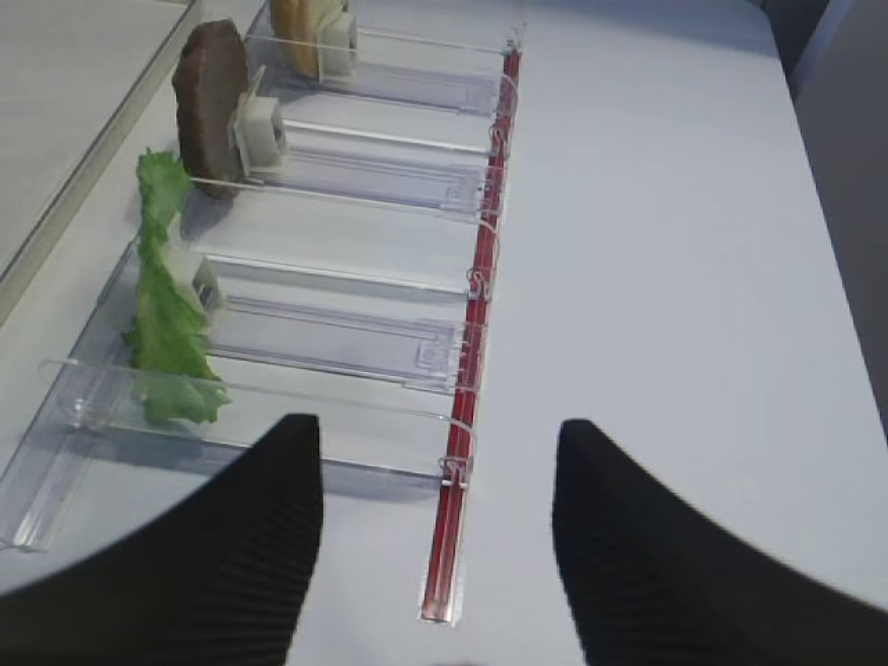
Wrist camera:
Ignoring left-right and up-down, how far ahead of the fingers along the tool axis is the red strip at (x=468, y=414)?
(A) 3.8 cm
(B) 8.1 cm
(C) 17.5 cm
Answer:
C
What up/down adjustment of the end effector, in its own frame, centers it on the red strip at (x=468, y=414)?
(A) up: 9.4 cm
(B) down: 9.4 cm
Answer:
B
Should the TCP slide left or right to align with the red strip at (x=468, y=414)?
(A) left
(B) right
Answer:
B
